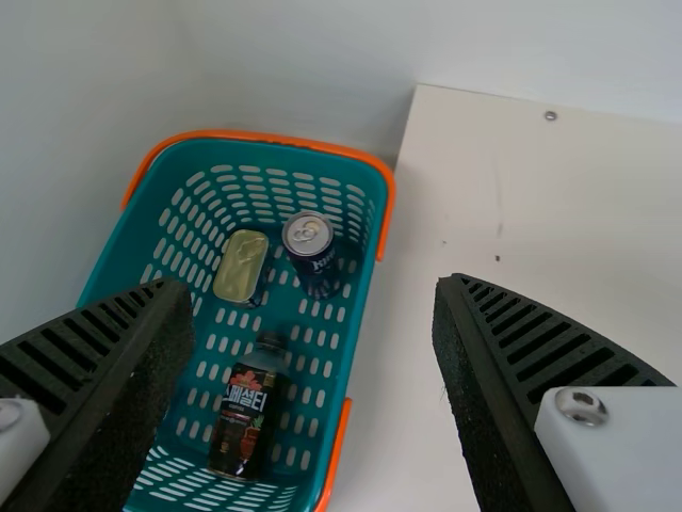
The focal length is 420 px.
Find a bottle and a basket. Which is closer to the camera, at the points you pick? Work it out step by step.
Bottle: pixel (247, 420), depth ≈ 45.5 cm
Basket: pixel (205, 186), depth ≈ 52.6 cm
Depths: 45.5 < 52.6
Closer to the camera: bottle
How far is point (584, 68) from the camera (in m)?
0.464
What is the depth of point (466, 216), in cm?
46.3
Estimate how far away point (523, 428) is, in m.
0.070
